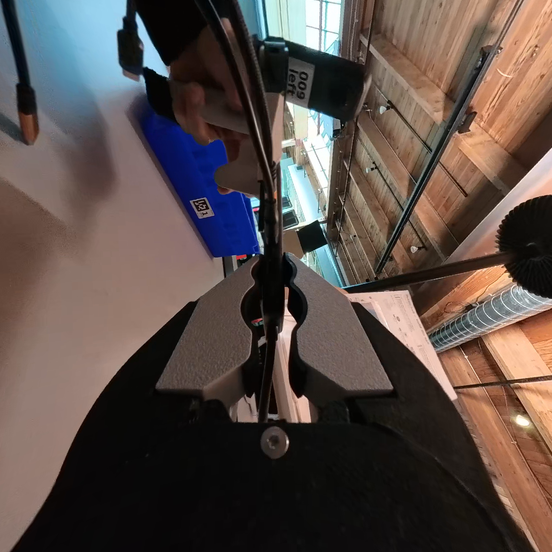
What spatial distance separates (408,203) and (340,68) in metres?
4.11

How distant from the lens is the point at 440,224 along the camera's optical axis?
3666 mm

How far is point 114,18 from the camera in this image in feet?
1.05

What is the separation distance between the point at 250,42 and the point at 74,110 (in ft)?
0.66

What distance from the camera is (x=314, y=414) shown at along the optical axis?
39.3 centimetres

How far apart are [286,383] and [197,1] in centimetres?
42.7

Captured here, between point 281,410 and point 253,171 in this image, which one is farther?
point 281,410

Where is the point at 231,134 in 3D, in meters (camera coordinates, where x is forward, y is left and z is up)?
(0.222, 0.041, 0.131)

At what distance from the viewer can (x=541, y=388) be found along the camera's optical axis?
2527 mm

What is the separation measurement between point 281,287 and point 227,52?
10.0 centimetres

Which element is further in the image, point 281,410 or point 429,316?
point 429,316

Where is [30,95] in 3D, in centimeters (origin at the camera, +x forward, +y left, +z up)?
(14.5, 15.0, 11.0)

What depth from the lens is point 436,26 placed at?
3004mm

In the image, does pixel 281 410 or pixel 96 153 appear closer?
pixel 96 153

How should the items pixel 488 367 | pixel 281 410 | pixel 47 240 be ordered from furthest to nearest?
pixel 488 367 → pixel 281 410 → pixel 47 240

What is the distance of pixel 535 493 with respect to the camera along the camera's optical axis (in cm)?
302.5

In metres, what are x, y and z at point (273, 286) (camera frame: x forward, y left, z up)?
(0.125, 0.001, -0.006)

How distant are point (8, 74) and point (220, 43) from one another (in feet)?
0.53

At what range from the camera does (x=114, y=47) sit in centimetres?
29.8

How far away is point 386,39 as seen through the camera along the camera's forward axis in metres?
3.95

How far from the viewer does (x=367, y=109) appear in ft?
16.13

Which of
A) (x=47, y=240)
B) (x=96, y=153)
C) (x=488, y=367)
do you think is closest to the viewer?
(x=47, y=240)

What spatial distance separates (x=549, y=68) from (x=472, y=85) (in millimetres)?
516
